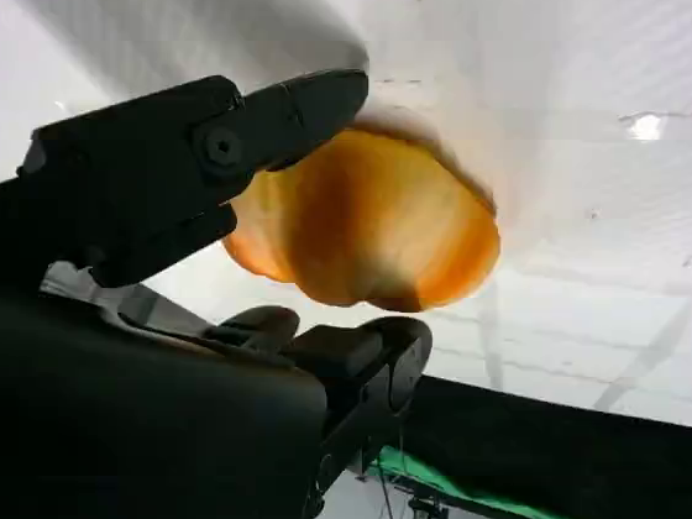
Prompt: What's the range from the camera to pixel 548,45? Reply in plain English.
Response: Pixel 548,45 sits about 4.5 inches away.

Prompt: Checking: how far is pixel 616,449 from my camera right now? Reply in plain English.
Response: Roughly 21.8 inches.

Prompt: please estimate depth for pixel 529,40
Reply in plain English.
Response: Estimated at 4.5 inches.

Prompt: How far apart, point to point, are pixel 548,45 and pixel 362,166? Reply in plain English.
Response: It's about 2.1 inches.

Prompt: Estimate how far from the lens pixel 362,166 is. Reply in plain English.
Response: I'd estimate 5.4 inches.

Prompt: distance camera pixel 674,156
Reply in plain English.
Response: It's about 5.3 inches away.

